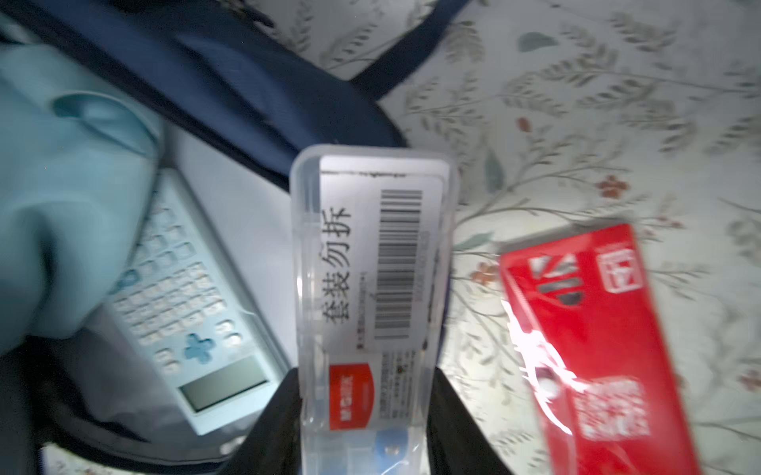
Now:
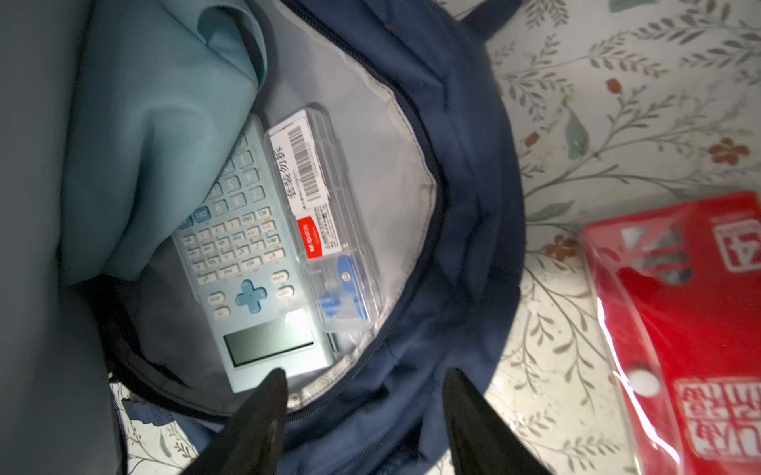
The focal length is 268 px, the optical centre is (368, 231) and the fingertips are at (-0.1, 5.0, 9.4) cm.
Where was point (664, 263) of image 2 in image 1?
[561, 287]
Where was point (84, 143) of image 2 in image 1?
out of view
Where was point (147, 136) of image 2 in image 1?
[37, 224]
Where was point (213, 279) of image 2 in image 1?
[156, 338]
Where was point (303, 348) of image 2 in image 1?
[258, 386]
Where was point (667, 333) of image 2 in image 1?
[564, 346]
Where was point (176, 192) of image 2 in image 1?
[88, 268]
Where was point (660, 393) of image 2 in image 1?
[559, 394]
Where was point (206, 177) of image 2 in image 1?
[117, 252]
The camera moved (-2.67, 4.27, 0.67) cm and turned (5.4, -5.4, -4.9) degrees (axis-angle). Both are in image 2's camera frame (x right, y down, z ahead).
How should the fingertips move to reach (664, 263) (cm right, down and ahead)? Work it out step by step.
Same point in image 1: (561, 287)
Lens distortion: small
Corrected for the turn = (561, 287) rotated by (-5.4, 5.4, 4.9) degrees = (601, 339)
Parallax in y = 339 - 263 = 76 px
Pixels from centre = 339 - 231 = 108 px
Depth = (focal length × move down - pixels from centre × move ahead) / parallax = (268 × 4.27 - 108 × 0.67) / 76 = (1144.36 - 72.36) / 76 = 1072 / 76 = 14.1 cm
Right of the camera ≈ 15.7 cm
Down from the camera ≈ 1.6 cm
From the fingertips = (right, down, depth) - fingertips = (15.7, 1.6, 14.1) - (-0.1, 5.0, 9.4) = (15.8, -3.4, 4.7) cm
Between the fingers? no
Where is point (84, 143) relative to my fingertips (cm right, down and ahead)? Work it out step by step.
Same point in image 1: out of view, so can't triangulate
Estimated depth ≈ 14.2 cm
Right of the camera ≈ -15.1 cm
Down from the camera ≈ -4.4 cm
From the fingertips = (right, down, depth) - fingertips = (-15.1, -4.4, 14.2) - (-0.1, 5.0, 9.4) = (-15.0, -9.4, 4.8) cm
Between the fingers? no
